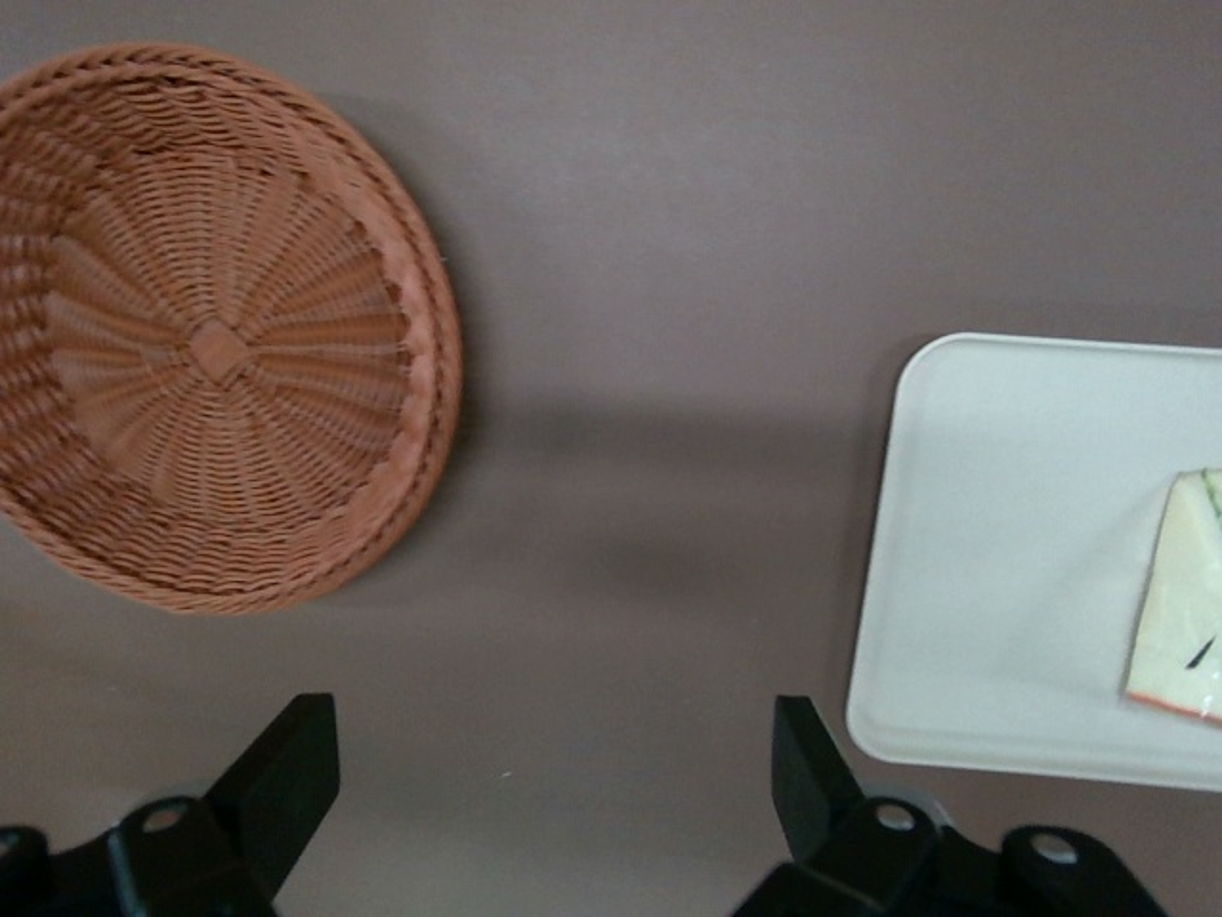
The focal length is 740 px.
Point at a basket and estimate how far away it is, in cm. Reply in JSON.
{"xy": [231, 367], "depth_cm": 42.5}
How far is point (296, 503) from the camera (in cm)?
44.3
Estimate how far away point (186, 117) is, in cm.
38.0
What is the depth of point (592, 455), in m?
0.44
